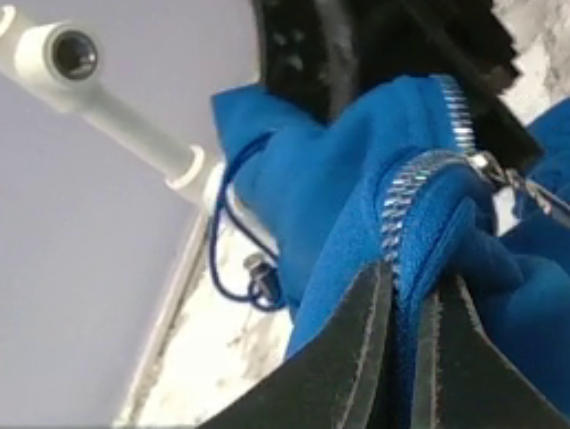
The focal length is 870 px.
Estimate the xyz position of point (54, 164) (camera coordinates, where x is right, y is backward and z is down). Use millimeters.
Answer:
(-197, -804, -45)

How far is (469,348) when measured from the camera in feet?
0.337

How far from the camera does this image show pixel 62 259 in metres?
0.803

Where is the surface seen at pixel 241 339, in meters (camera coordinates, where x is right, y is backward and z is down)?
(-0.033, -0.754, 0.104)

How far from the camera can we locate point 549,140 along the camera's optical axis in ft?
2.045

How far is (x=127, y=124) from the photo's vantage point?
1.844 ft

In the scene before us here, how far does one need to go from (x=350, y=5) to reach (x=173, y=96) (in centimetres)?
69.2

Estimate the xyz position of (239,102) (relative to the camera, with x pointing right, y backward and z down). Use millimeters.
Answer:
(-16, -334, -42)

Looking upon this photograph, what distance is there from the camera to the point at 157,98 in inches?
35.18

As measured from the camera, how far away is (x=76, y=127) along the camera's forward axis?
821 millimetres

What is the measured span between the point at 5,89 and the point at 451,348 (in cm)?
72.7

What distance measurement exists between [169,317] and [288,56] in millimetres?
541

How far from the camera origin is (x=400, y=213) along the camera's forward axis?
0.135 metres

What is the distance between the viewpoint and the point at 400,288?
0.129 meters

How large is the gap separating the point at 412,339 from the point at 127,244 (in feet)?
2.436

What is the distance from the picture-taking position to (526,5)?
2.421 feet
